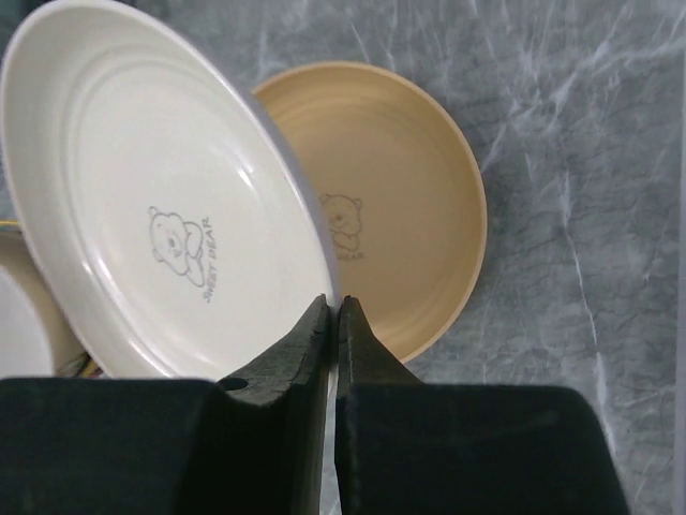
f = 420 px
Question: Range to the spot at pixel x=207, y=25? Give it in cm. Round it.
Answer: 31 cm

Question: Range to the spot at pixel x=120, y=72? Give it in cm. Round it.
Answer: 15 cm

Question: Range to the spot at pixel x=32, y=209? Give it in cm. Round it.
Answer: 20 cm

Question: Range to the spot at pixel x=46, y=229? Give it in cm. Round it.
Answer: 20 cm

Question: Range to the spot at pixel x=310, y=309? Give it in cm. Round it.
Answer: 13 cm

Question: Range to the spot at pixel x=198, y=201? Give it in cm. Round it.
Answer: 17 cm

